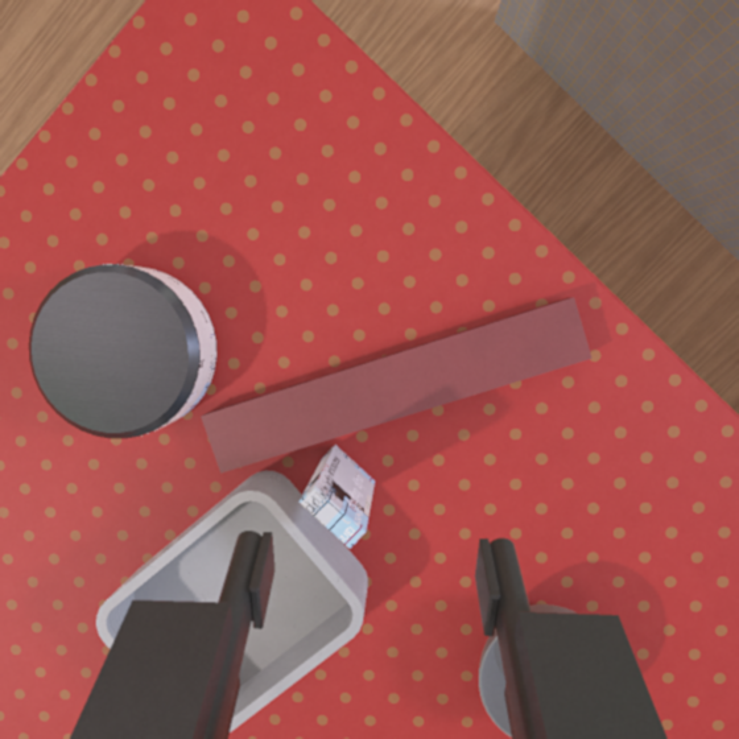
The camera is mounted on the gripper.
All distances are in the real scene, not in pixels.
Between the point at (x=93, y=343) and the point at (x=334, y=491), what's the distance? approximately 5 in
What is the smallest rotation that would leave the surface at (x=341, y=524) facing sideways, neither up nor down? approximately 89 degrees
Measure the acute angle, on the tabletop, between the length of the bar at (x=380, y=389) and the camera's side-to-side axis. approximately 18 degrees
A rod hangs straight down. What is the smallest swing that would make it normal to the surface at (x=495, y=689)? approximately 66 degrees
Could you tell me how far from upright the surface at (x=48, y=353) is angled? approximately 90 degrees
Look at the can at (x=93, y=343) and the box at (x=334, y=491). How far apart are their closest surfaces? approximately 3 in
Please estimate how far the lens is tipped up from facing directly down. approximately 7 degrees
